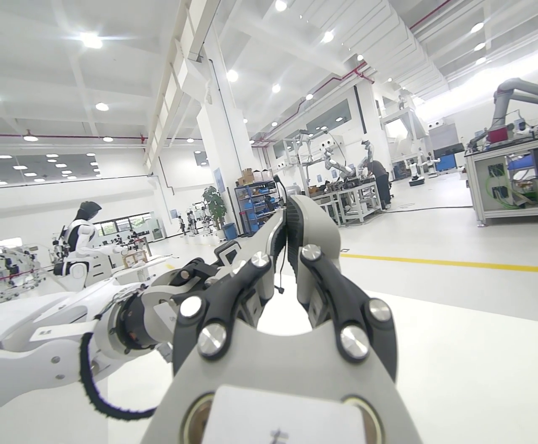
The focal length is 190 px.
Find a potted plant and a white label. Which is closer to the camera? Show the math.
Potted plant: at (212, 196), depth: about 474.5 cm
White label: at (243, 415), depth: about 4.9 cm
Comparison: 4.9 < 474.5
Answer: white label
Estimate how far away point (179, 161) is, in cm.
730.1
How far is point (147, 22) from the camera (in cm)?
370.1
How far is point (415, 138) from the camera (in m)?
6.043
